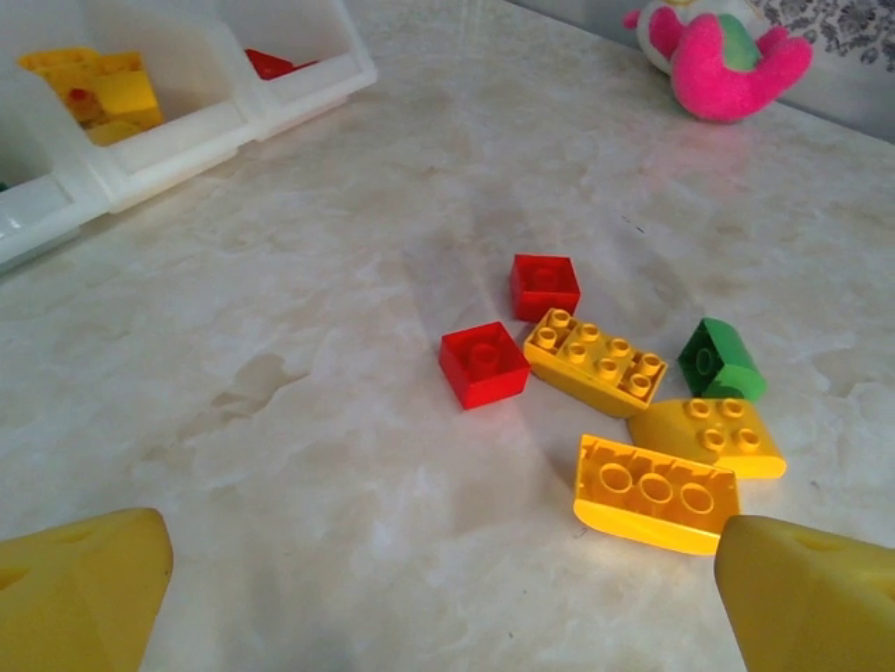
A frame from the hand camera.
### If the red studded plastic brick @ (485,370) were pulled directly toward the small green brick @ (716,363), would it move to the right or left in the image?
Right.

### From the camera's angle, does the red studded plastic brick @ (485,370) head right if it's pushed at the small green brick @ (716,363)?
Yes.

